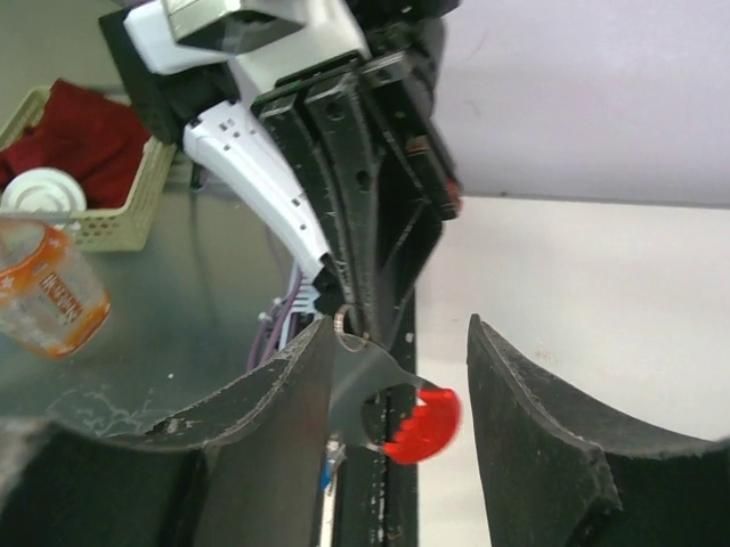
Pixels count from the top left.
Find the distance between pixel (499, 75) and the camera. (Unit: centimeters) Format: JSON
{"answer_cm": 66.6}
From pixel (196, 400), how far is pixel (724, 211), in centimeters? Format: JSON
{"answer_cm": 82.2}
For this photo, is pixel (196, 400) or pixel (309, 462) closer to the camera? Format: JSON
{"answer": "pixel (309, 462)"}
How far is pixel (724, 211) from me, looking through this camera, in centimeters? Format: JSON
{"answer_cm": 74.2}
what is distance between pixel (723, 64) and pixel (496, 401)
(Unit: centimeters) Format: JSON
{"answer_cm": 76.4}
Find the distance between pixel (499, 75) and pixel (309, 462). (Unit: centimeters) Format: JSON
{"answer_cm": 67.1}
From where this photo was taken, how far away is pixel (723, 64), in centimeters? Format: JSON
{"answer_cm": 62.4}
